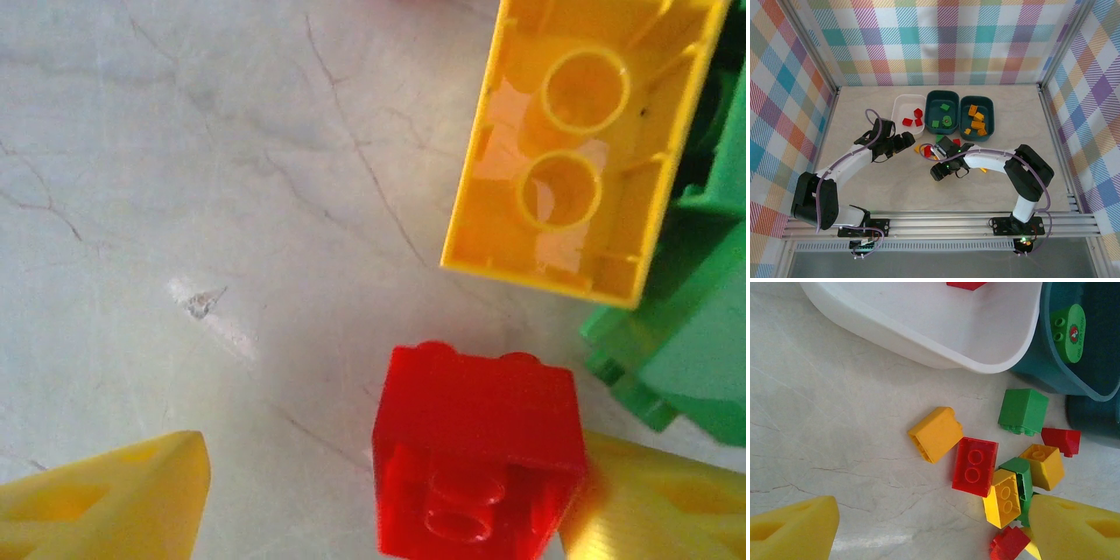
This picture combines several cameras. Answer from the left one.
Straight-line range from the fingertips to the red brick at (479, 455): 1.2 in.
